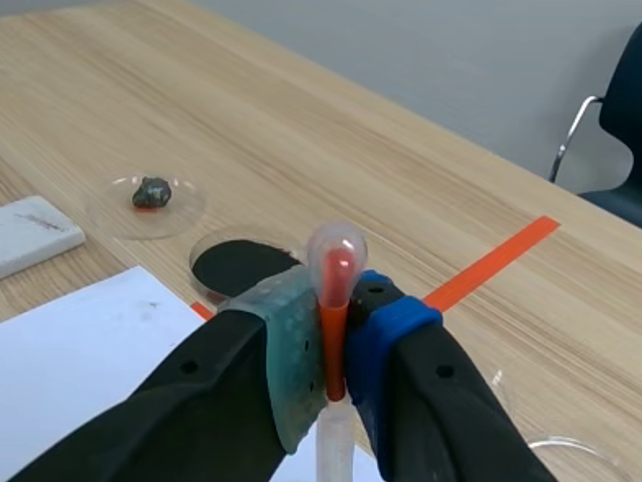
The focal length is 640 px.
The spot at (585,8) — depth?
1112 mm
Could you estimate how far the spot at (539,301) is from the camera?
492 mm
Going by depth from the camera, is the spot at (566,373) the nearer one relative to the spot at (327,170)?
Yes
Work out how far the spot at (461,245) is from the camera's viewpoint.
541 mm
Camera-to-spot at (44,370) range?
404 mm
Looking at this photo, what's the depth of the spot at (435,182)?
620 mm
